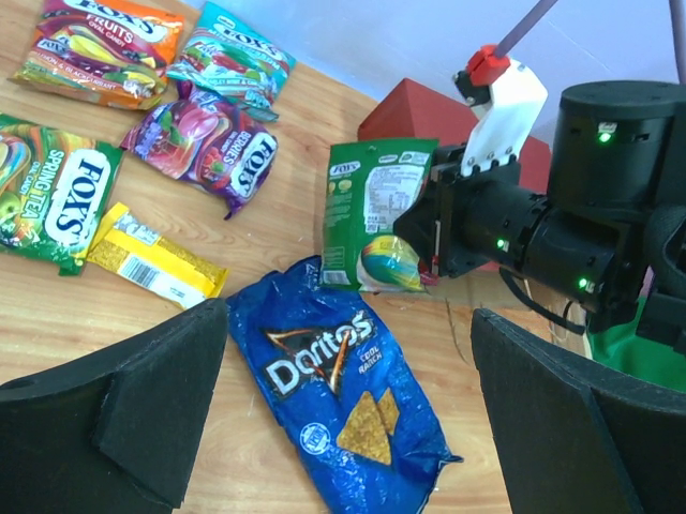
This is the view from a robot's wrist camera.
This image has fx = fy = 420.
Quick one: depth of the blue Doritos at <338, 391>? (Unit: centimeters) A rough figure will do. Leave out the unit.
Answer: 43
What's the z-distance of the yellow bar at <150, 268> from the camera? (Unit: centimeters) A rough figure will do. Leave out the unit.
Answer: 39
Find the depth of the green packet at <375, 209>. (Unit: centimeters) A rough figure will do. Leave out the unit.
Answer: 42
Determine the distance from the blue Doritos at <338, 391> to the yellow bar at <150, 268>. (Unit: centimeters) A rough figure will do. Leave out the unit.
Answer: 22
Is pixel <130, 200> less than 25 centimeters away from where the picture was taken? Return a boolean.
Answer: False
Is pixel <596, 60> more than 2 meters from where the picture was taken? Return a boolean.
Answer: False
